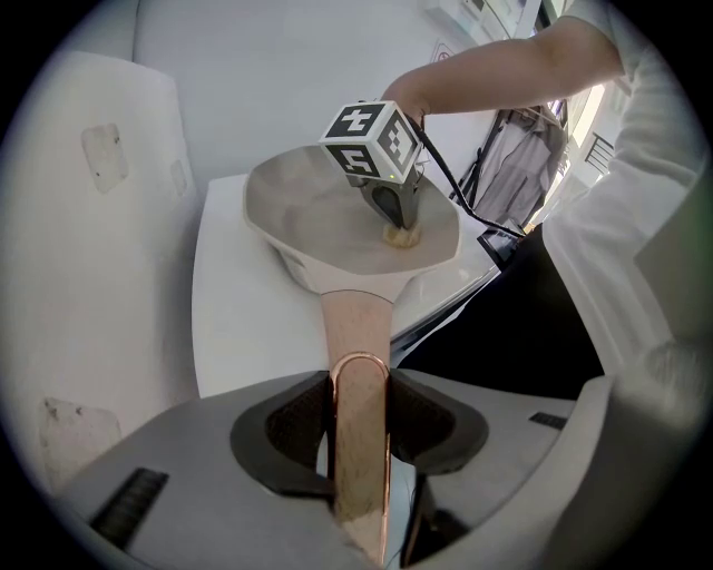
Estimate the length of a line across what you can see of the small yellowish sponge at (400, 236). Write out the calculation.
True span ≈ 6.6 cm
Edge pixels: (382, 236), (420, 236)
Span in pixels = 420 − 382 = 38 px
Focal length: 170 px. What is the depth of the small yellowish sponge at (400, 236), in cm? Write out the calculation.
Distance = focal length × true span / span in pixels = 170 × 6.6 / 38 = 29.5 cm
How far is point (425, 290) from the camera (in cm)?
22.0
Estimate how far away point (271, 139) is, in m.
0.277
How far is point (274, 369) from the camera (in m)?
0.118
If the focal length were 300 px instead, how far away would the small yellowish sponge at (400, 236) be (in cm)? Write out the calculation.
Distance = focal length × true span / span in pixels = 300 × 6.6 / 38 = 52.1 cm
